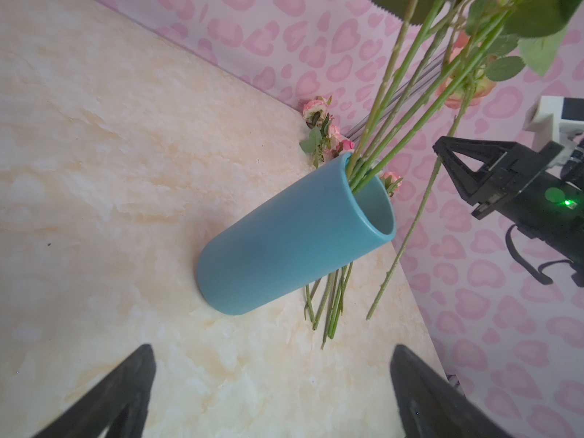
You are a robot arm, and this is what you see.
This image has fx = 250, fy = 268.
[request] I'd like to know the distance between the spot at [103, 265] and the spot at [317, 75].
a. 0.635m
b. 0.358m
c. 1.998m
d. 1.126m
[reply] a
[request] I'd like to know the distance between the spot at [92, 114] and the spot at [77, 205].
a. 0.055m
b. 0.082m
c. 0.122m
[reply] c
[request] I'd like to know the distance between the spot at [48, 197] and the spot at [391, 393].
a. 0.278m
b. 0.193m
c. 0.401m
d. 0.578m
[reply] d
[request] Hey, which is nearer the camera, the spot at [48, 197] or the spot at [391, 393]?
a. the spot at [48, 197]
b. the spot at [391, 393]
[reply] a
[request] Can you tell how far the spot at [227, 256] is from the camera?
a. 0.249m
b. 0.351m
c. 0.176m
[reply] a
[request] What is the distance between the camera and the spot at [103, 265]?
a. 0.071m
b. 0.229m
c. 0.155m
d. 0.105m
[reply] b
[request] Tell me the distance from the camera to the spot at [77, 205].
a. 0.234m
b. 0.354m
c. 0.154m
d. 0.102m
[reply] a
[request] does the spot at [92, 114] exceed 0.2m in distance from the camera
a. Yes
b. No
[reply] a
